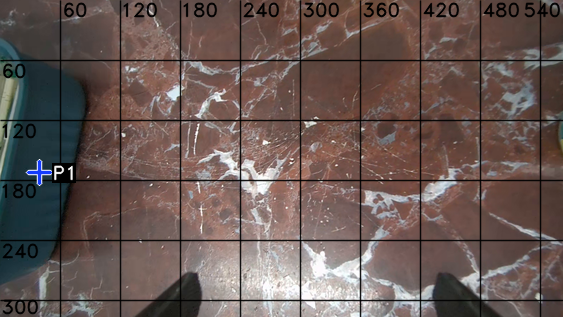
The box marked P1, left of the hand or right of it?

left

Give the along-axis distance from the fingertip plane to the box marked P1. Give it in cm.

Roughly 13.7 centimeters ahead of the tips.

